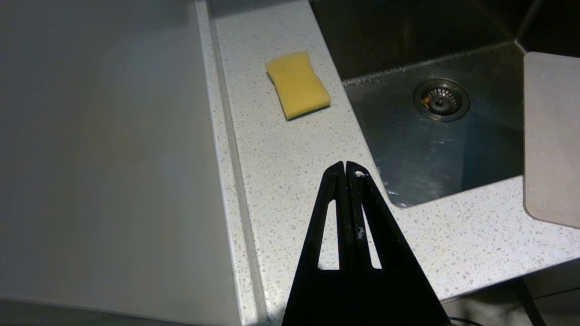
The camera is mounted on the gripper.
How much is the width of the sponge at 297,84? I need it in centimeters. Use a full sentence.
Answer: A grasp on the sponge at 297,84 requires a jaw opening of about 5.8 centimeters.
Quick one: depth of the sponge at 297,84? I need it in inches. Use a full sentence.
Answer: The depth of the sponge at 297,84 is 16.5 inches.
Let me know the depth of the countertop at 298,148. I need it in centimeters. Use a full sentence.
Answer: From the lens, the countertop at 298,148 is about 39.8 centimeters away.
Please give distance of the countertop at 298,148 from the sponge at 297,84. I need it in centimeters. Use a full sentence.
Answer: The distance from the countertop at 298,148 to the sponge at 297,84 is 8.8 centimeters.
